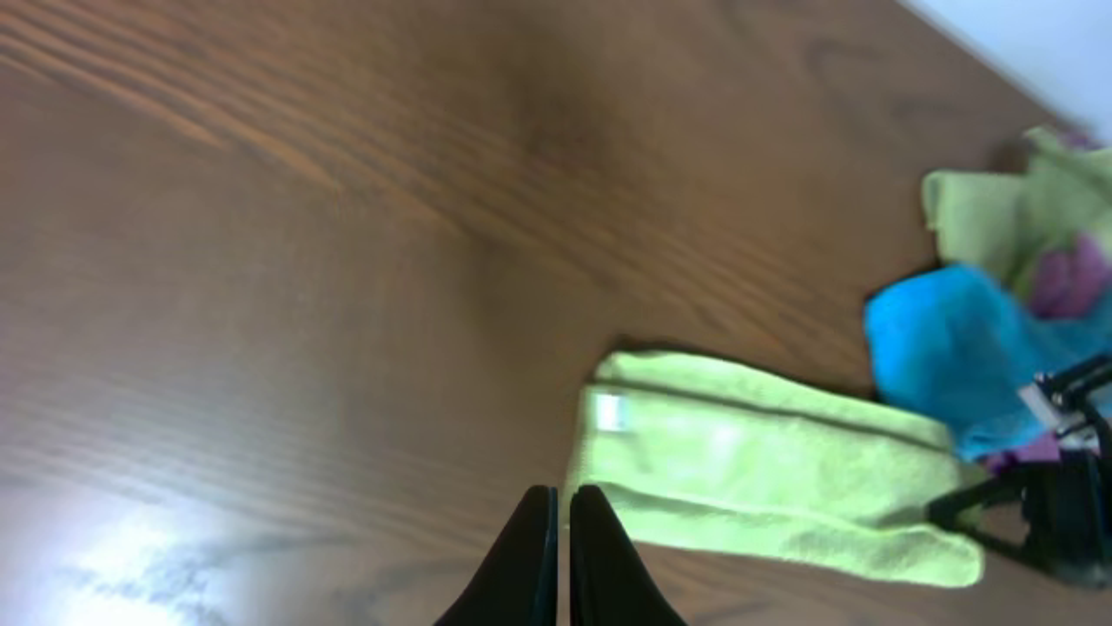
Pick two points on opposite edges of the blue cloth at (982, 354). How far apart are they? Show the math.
Physical span ≈ 15.1 cm
Opposite edges: (964, 458), (996, 283)
Span in the image = sqrt((996 - 964)^2 + (458 - 283)^2) = 178 px
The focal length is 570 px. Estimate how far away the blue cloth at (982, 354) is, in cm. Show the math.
Distance from the camera = focal length * physical span / span in the image = 570 * 15.1 / 178 = 48.4 cm
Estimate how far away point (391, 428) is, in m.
0.321
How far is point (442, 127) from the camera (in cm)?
33.8
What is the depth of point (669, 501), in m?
0.388
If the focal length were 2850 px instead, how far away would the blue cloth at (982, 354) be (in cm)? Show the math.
Distance from the camera = focal length * physical span / span in the image = 2850 * 15.1 / 178 = 241.8 cm
